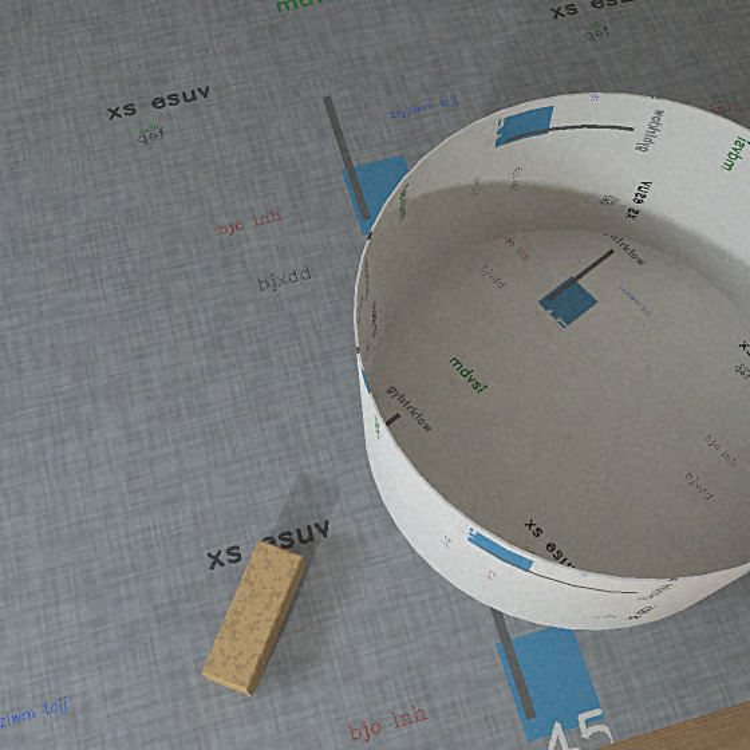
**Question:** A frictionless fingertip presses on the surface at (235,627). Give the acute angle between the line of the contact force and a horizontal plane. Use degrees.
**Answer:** 90

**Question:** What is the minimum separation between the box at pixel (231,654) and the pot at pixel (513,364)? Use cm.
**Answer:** 5.0

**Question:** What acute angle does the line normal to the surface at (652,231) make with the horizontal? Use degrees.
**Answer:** 1

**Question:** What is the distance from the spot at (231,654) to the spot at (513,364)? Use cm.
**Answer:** 20.9

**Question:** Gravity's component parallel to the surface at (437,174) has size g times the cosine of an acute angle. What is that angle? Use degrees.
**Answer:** 1

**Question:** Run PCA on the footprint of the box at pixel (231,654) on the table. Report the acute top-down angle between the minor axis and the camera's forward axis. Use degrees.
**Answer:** 69

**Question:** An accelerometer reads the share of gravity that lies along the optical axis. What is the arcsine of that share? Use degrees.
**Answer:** 66

